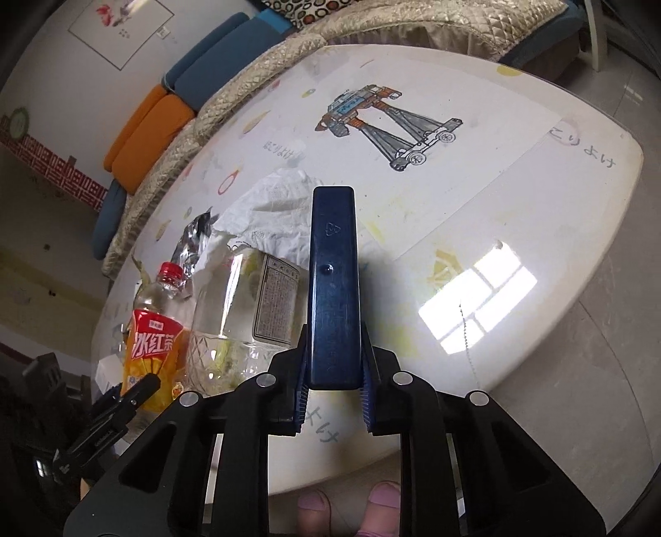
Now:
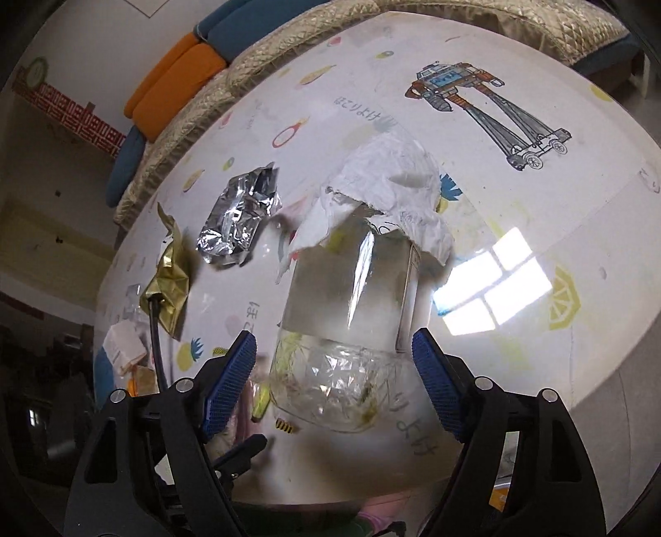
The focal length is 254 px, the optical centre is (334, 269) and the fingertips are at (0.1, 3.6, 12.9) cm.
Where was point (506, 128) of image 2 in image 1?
[394, 135]
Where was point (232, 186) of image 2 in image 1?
[185, 232]
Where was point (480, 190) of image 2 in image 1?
[361, 198]
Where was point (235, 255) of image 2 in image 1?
[188, 288]
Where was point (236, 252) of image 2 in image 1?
[189, 286]
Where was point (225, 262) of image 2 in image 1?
[183, 296]
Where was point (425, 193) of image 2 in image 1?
[299, 213]
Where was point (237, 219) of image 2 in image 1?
[186, 259]
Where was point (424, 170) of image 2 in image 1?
[299, 195]
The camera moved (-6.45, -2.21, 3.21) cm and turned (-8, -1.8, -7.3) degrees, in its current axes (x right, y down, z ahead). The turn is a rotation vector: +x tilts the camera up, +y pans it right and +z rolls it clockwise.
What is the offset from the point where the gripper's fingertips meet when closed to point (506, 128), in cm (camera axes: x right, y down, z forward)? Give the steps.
In image 1: (394, 135)
Lens distortion: too large to triangulate
Depth ≈ 14.8 cm
Right of the camera ≈ 14.1 cm
Down from the camera ≈ -11.6 cm
From the fingertips = (right, down, depth) - fingertips = (14.1, -11.6, 14.8) - (0.1, 3.6, 12.9) = (14.0, -15.2, 1.9) cm
Between the fingers? no
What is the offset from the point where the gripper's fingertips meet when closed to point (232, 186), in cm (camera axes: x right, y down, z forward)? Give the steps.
In image 1: (185, 232)
Lens distortion: too large to triangulate
Depth ≈ 26.3 cm
Right of the camera ≈ -11.7 cm
Down from the camera ≈ -9.5 cm
From the fingertips = (right, down, depth) - fingertips = (-11.7, -9.5, 26.3) - (0.1, 3.6, 12.9) = (-11.8, -13.1, 13.4) cm
Between the fingers? no
